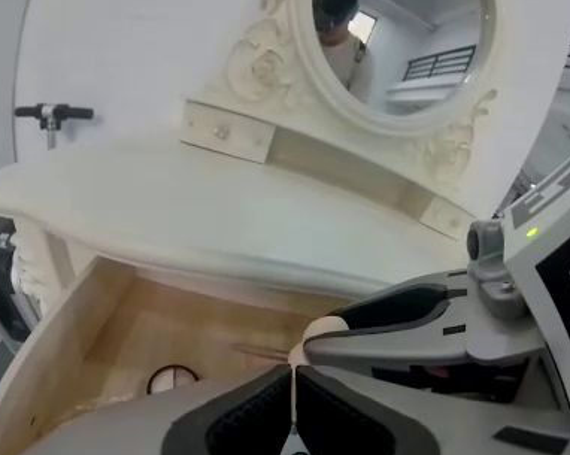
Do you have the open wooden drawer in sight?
Yep.
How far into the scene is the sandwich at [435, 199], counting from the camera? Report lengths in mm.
I don't see the sandwich anywhere in the frame.
